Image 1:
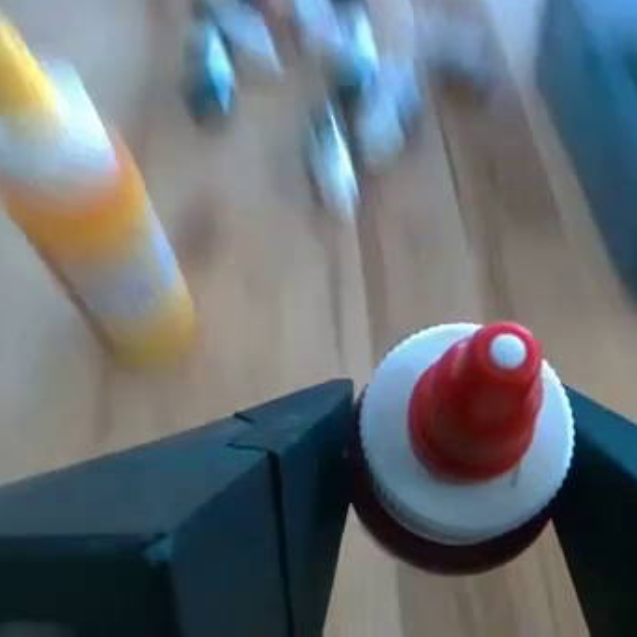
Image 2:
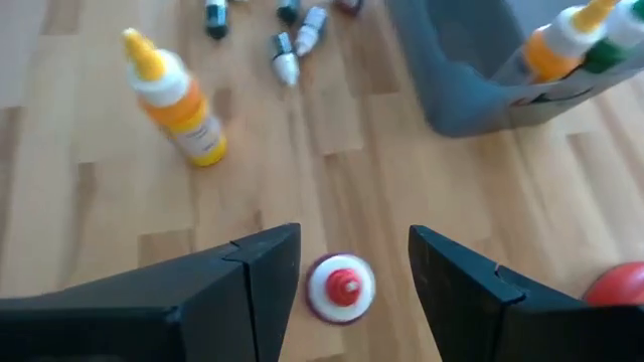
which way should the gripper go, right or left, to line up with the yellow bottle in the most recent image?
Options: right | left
left

